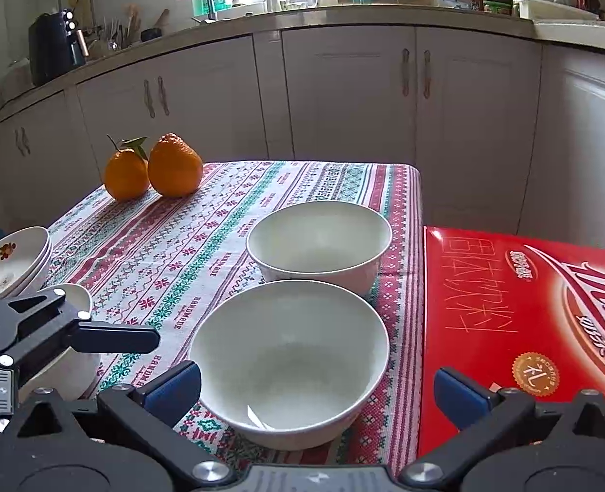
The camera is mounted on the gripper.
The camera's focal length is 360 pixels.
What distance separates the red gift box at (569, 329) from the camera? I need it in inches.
9.4 inches
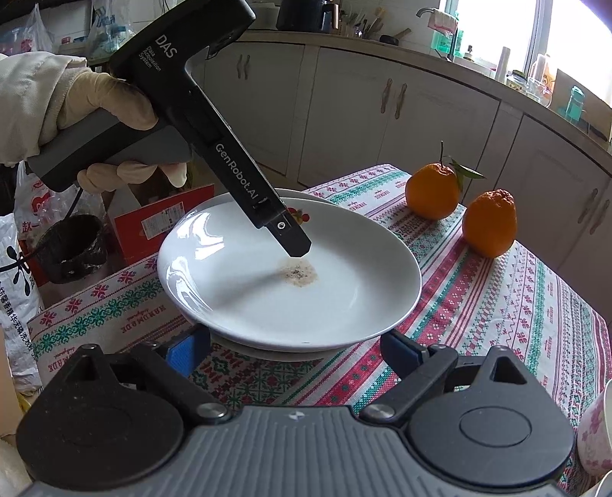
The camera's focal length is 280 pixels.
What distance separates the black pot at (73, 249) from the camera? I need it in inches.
28.8 inches
